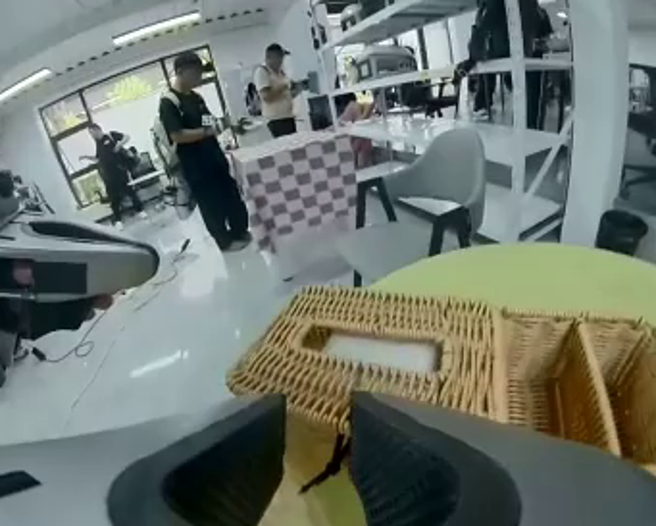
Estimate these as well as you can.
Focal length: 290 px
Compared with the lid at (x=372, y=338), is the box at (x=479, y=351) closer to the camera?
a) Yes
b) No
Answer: a) Yes
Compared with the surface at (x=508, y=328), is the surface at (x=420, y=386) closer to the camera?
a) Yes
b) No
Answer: a) Yes
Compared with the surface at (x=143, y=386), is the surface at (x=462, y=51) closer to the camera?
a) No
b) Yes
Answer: a) No
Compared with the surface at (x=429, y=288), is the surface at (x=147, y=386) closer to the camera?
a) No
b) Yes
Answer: a) No
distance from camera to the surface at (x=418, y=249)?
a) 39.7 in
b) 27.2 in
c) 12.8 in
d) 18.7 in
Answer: a) 39.7 in
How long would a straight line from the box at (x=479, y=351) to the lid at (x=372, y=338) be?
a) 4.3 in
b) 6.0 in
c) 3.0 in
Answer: c) 3.0 in
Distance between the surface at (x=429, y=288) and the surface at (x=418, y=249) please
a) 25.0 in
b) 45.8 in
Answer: a) 25.0 in
